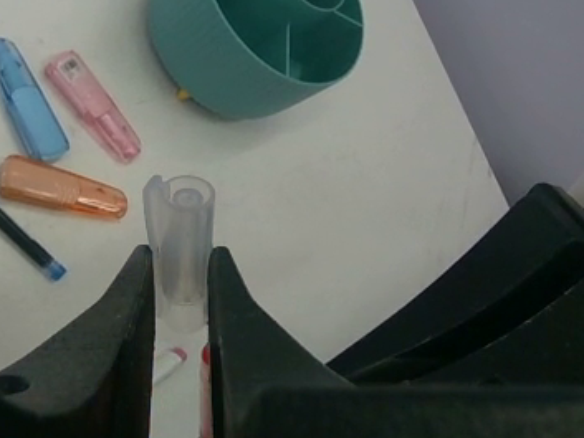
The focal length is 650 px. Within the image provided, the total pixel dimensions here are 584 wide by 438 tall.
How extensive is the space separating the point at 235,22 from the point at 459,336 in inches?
12.70

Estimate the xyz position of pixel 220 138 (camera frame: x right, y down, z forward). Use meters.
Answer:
(-0.056, -0.063, 0.497)

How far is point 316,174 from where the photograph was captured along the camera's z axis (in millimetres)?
559

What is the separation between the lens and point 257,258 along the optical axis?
493 mm

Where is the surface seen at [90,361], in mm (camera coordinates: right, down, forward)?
(-26, 18, 82)

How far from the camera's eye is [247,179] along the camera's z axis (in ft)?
1.659

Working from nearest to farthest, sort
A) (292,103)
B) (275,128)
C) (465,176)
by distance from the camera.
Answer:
(292,103) < (275,128) < (465,176)

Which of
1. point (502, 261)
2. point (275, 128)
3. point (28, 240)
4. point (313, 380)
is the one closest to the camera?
point (313, 380)

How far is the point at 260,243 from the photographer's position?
1.633 ft

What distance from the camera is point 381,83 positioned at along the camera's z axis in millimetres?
653

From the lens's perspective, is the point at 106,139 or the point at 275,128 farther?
the point at 275,128

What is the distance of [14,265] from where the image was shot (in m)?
0.368

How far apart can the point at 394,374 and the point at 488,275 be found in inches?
1.53

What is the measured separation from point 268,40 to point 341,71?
6.2 cm

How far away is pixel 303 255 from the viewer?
52.5cm

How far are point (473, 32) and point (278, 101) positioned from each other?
38.5 centimetres

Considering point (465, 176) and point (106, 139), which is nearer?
point (106, 139)

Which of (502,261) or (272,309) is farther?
(272,309)

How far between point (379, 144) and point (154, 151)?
0.825 ft

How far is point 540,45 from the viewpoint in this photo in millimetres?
714

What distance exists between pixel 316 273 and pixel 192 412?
15.8 centimetres

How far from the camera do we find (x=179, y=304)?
0.465ft

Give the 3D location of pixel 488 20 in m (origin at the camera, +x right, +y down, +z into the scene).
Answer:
(0.218, -0.222, 0.738)
